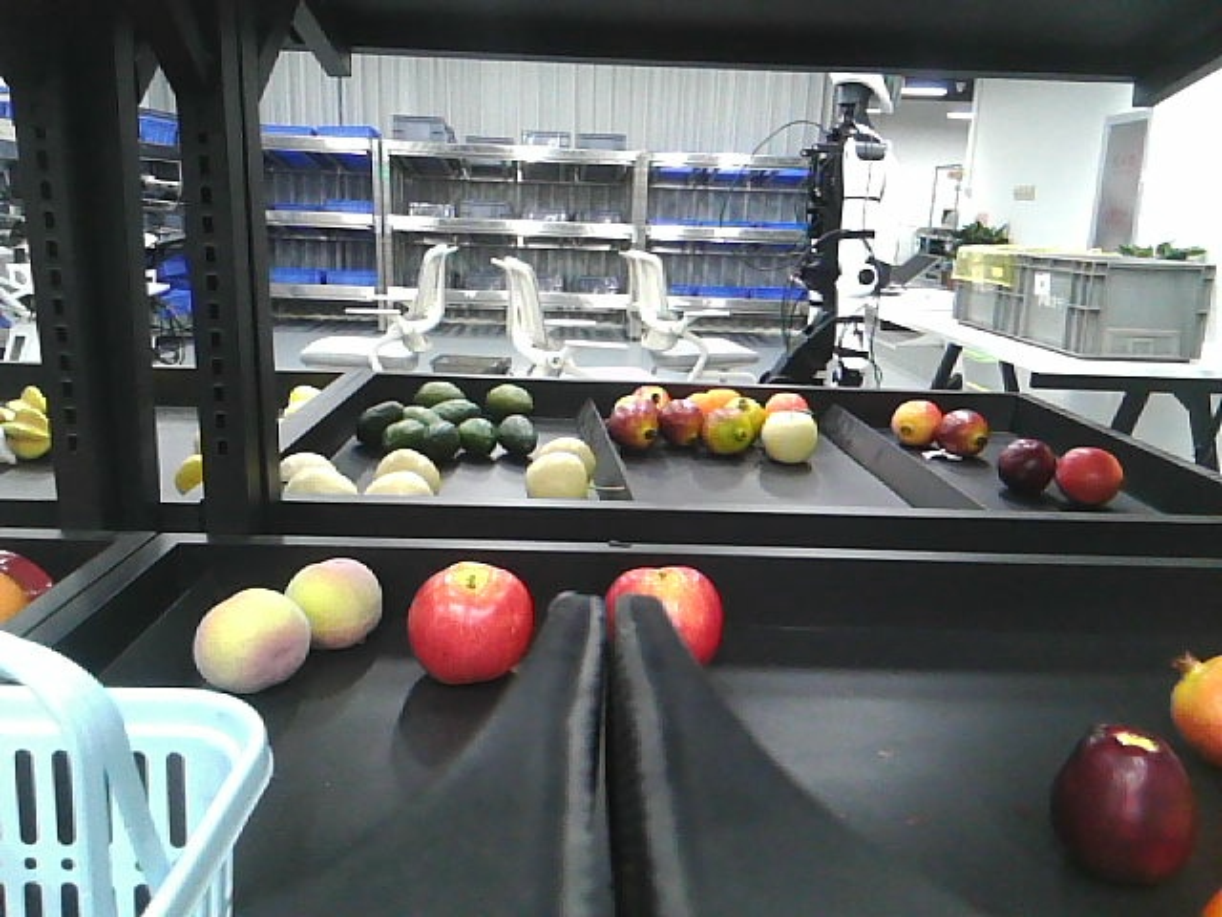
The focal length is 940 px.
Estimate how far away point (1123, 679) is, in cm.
79.4
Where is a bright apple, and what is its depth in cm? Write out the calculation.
Location: (472, 610)
Edges: (407, 622), (533, 622)
Apparent span = 533 - 407 = 126 px
Actual span: about 9.7 cm
Depth = focal length * actual span / apparent span = 940 * 9.7 / 126 = 72.4 cm
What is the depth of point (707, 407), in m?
1.483
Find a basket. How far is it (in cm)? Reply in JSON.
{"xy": [83, 744], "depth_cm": 26.1}
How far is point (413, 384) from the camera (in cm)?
162.8
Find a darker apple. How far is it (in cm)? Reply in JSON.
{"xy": [1089, 472], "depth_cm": 120.5}
